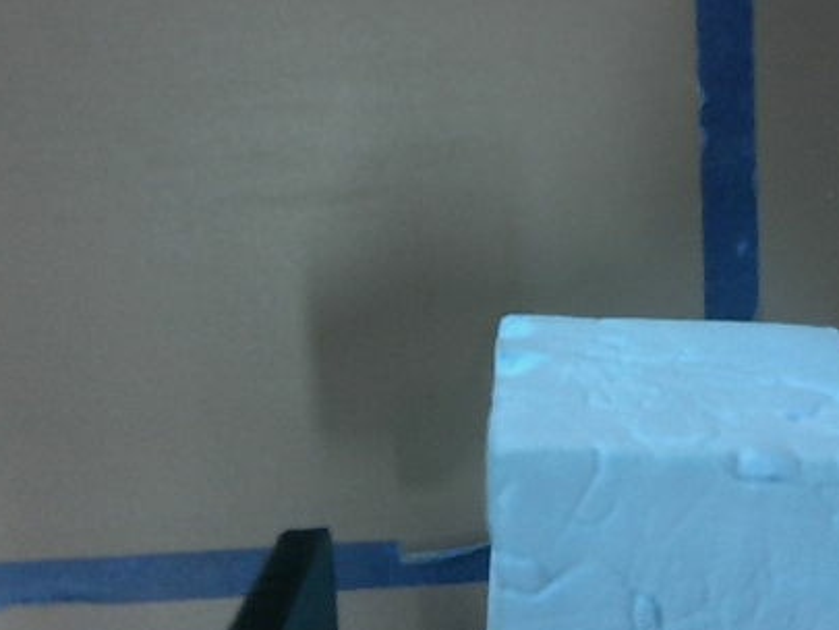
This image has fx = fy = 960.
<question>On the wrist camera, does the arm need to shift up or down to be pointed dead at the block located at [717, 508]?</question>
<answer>Up</answer>
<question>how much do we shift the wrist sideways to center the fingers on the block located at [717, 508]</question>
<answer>1.0 cm to the right</answer>
